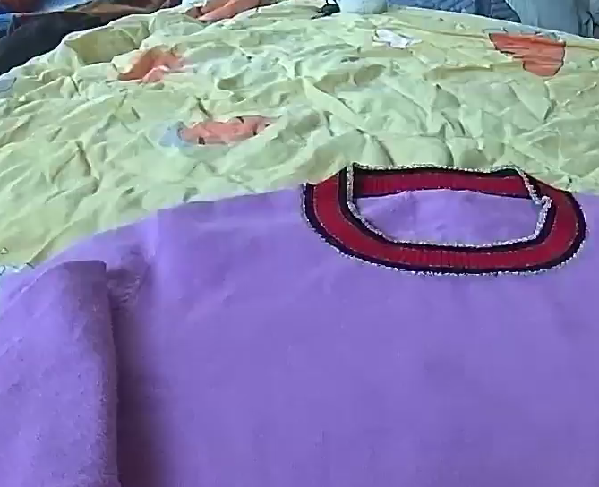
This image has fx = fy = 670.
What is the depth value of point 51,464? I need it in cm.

23.1 cm

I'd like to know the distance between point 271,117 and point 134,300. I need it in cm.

24.4 cm

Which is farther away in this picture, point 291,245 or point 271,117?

point 271,117

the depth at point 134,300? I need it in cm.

34.7 cm

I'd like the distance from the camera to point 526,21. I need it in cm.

178.9 cm

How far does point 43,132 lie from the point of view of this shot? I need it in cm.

54.7 cm

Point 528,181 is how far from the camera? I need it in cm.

41.5 cm

